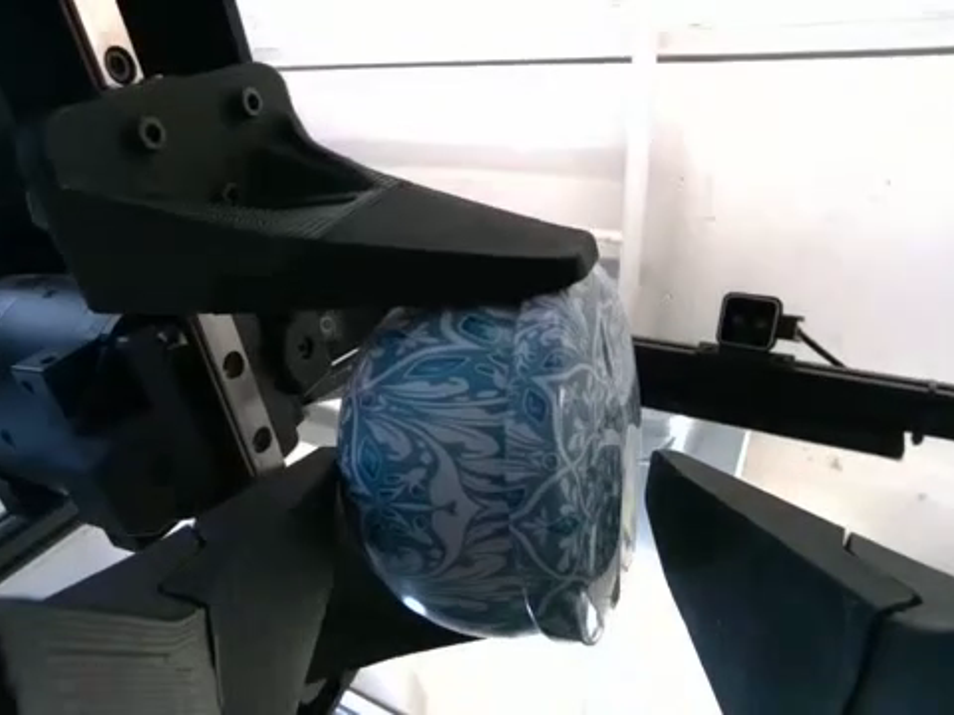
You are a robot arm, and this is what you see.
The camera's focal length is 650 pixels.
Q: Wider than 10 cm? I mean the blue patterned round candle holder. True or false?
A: False.
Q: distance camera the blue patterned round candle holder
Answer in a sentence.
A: Looking through the camera, the blue patterned round candle holder is about 8.8 cm away.
